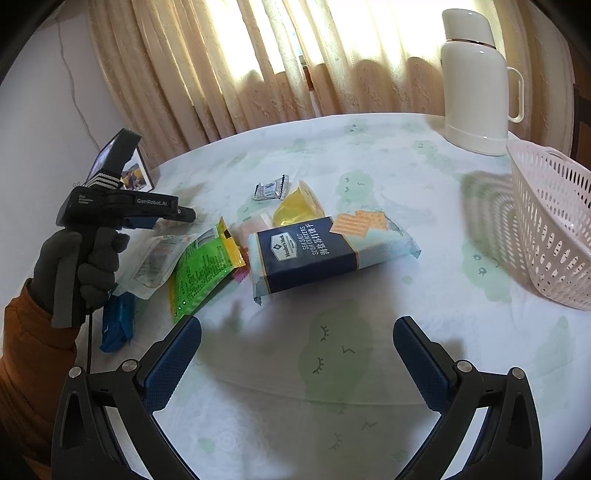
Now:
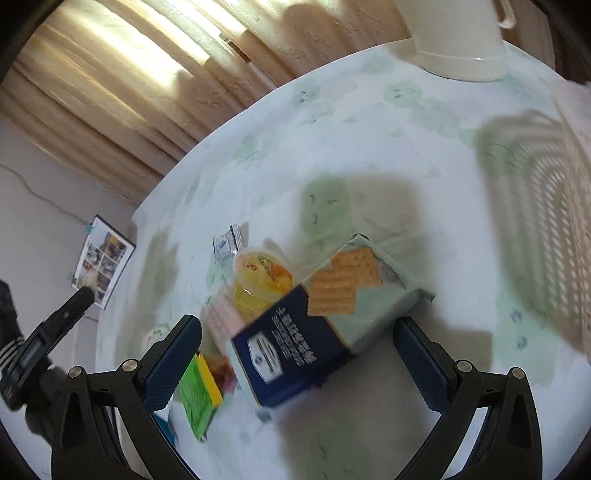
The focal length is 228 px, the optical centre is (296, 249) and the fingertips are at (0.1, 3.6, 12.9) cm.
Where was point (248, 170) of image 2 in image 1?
[297, 158]
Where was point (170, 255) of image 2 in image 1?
[200, 194]
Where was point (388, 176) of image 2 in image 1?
[401, 181]
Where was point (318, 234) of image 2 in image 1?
[347, 197]
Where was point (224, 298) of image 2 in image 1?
[259, 215]
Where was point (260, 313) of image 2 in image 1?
[290, 223]
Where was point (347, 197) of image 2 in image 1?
[372, 185]
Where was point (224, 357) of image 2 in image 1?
[243, 248]
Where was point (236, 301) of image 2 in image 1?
[272, 217]
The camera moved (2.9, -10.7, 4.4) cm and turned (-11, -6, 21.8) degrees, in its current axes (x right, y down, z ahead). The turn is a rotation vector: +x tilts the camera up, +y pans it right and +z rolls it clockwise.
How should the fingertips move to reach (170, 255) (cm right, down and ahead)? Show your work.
In image 1: (200, 194)
Lens distortion: large, but it mostly cancels out here
Corrected for the turn = (200, 194) rotated by (11, 6, -21.8) degrees = (201, 186)
Disparity in y = 186 - 255 = -69 px
Pixels from centre = 186 - 249 = -63 px
Depth = (focal length * move down - pixels from centre * move ahead) / disparity = (228 * (-10.7) - (-63) * 4.4) / (-69) = (-2439.6 - (-277.2)) / (-69) = -2162.4 / (-69) = 31.3 cm
Right of the camera ~ -19.5 cm
Down from the camera ~ 0.9 cm
Offset = (right, down, depth) - fingertips = (-19.5, 0.9, 31.3) - (0.1, 3.6, 12.9) = (-19.6, -2.7, 18.4) cm
Is that point where the fingertips would close? no
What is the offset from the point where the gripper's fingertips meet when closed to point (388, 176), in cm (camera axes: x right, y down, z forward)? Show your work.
In image 1: (401, 181)
Lens distortion: too large to triangulate
Depth ~ 15.3 cm
Right of the camera ~ 6.8 cm
Down from the camera ~ -5.5 cm
Offset = (right, down, depth) - fingertips = (6.8, -5.5, 15.3) - (0.1, 3.6, 12.9) = (6.7, -9.1, 2.4) cm
Is that point where the fingertips would close? no
